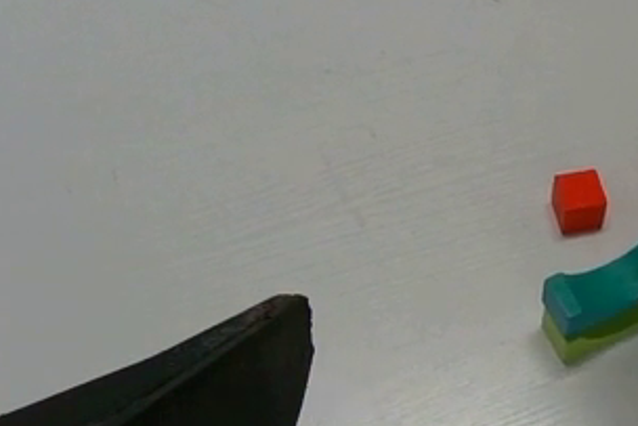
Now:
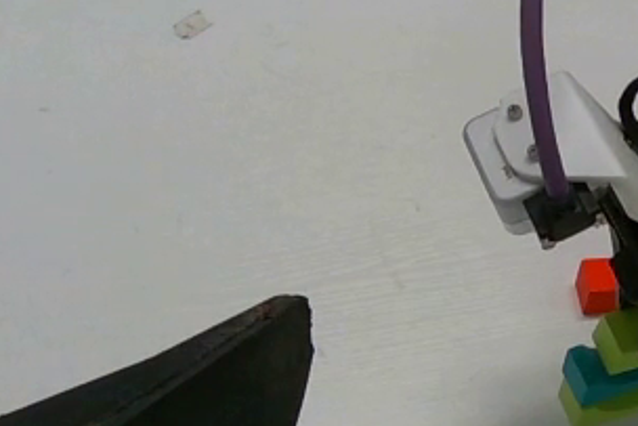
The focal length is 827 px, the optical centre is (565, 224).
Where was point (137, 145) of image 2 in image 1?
[60, 97]
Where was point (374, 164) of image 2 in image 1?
[322, 91]
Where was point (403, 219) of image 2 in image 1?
[359, 149]
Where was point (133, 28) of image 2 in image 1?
out of view
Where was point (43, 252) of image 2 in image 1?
out of view
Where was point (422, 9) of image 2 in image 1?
out of view
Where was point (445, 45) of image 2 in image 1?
out of view
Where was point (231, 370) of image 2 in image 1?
on the gripper
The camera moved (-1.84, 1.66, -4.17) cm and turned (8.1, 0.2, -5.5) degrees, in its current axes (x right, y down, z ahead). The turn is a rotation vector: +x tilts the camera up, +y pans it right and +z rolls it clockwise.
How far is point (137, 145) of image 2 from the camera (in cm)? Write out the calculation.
Match in image 1: (60, 97)
Lens distortion: too large to triangulate
Depth ≈ 54.6 cm
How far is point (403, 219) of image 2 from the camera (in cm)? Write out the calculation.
Match in image 1: (359, 149)
Lens distortion: small
With the camera's turn undone = (359, 149) rotated by (-8.1, -0.2, 5.5) degrees = (359, 246)
Parallax in x = 359 − 403 = -44 px
Pixels from centre = 359 − 565 = -206 px
Depth = (focal length × move right − pixels from centre × move ahead) / parallax = (827 × (-1.84) − (-206) × (-4.17)) / (-44) = (-1521.68 − 859.02) / (-44) = -2380.7 / (-44) = 54.1 cm
